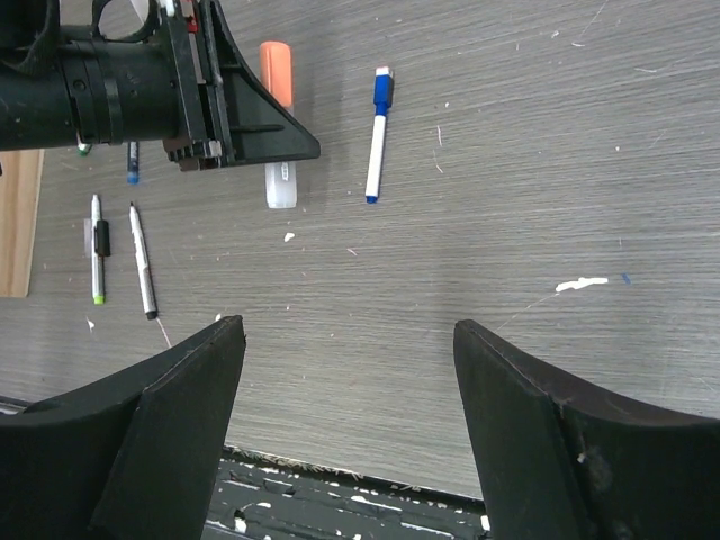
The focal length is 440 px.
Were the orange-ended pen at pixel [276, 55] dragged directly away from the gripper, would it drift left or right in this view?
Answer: left
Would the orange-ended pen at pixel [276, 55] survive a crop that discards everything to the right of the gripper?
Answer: yes
